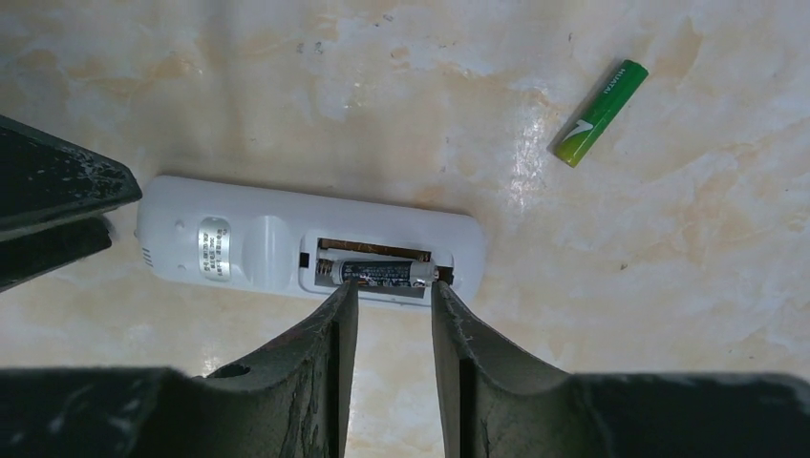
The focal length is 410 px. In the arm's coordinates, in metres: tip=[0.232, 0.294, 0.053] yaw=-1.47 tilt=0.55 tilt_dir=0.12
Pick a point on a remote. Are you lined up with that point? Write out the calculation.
Remote: pixel (248, 243)
Going straight down, the gripper lands at: (395, 271)
Offset right in the picture ≈ -0.057 m
Offset up in the picture ≈ 0.011 m
Picture right, in the arm's axes = (cos(yaw), sin(yaw)) = (cos(-1.47), sin(-1.47)) = (0.101, -0.995)
Picture up, in the arm's axes = (-sin(yaw), cos(yaw)) = (0.995, 0.101)
Move = offset right × picture right + offset up × picture up = -0.057 × (0.101, -0.995) + 0.011 × (0.995, 0.101) = (0.005, 0.058) m
Goal = tip + move = (0.232, 0.294) + (0.005, 0.058) = (0.237, 0.352) m
Distance to move = √(0.005² + 0.058²) = 0.058 m
Lined up (within 0.02 m)? 0.058 ≥ 0.02, so no
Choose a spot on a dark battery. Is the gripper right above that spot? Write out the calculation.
Dark battery: pixel (377, 273)
Going straight down, the gripper lands at: (395, 271)
Offset right in the picture ≈ -0.007 m
Offset up in the picture ≈ -0.001 m
Picture right, in the arm's axes = (cos(yaw), sin(yaw)) = (cos(-1.47), sin(-1.47)) = (0.101, -0.995)
Picture up, in the arm's axes = (-sin(yaw), cos(yaw)) = (0.995, 0.101)
Move = offset right × picture right + offset up × picture up = -0.007 × (0.101, -0.995) + (-0.001) × (0.995, 0.101) = (-0.002, 0.007) m
Goal = tip + move = (0.232, 0.294) + (-0.002, 0.007) = (0.230, 0.301) m
Distance to move = √((-0.002)² + 0.007²) = 0.007 m
Lined up (within 0.02 m)? 0.007 < 0.02, so yes
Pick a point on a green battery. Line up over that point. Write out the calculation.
Green battery: pixel (600, 113)
Going straight down, the gripper lands at: (395, 271)
Offset right in the picture ≈ 0.077 m
Offset up in the picture ≈ 0.061 m
Picture right, in the arm's axes = (cos(yaw), sin(yaw)) = (cos(-1.47), sin(-1.47)) = (0.101, -0.995)
Picture up, in the arm's axes = (-sin(yaw), cos(yaw)) = (0.995, 0.101)
Move = offset right × picture right + offset up × picture up = 0.077 × (0.101, -0.995) + 0.061 × (0.995, 0.101) = (0.068, -0.070) m
Goal = tip + move = (0.232, 0.294) + (0.068, -0.070) = (0.300, 0.224) m
Distance to move = √(0.068² + (-0.070)²) = 0.098 m
Lined up before moving (within 0.02 m)? 0.098 ≥ 0.02, so no
